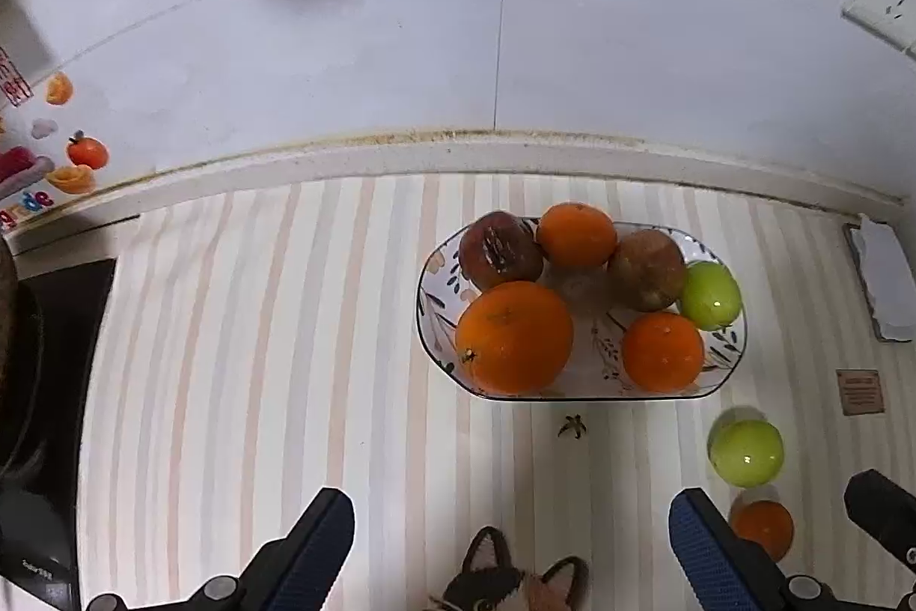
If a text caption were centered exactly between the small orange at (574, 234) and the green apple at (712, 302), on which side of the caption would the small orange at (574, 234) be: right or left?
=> left
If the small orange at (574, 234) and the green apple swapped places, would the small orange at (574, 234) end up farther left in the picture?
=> no
